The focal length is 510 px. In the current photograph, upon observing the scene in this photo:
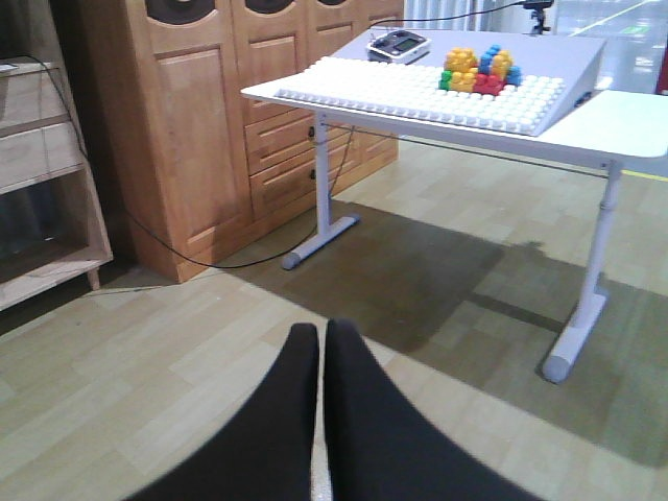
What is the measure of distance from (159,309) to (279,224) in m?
0.677

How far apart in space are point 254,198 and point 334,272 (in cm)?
44.7

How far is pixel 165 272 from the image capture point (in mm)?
1862

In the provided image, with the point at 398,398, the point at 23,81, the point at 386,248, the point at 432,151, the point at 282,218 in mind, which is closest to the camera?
the point at 398,398

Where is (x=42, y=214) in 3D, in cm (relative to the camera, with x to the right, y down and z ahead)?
(-104.1, -5.5, 193.6)

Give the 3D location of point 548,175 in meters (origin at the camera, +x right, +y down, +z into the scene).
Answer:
(1.144, -0.270, 2.621)

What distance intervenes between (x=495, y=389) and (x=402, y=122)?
0.730 m

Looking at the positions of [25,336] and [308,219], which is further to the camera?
[308,219]

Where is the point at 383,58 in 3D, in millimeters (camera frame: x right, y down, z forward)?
(186, -514, 1561)

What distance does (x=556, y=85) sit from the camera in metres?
1.249

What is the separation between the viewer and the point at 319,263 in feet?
6.327

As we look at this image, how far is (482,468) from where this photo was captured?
0.214 feet

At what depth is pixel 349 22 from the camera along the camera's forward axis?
7.336 ft

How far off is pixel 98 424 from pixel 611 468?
119.1 centimetres

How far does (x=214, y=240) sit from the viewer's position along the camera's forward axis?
191.4 cm

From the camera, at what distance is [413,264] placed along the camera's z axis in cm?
191.2

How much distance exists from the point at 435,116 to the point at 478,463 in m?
1.259

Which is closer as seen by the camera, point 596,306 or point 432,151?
point 596,306

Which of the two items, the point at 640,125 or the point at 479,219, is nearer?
the point at 640,125

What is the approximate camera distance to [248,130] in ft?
6.255

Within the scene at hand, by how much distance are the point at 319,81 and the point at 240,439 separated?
1.524 m

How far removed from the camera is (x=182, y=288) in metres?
1.802

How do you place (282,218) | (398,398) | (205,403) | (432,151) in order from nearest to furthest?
(398,398) → (205,403) → (282,218) → (432,151)
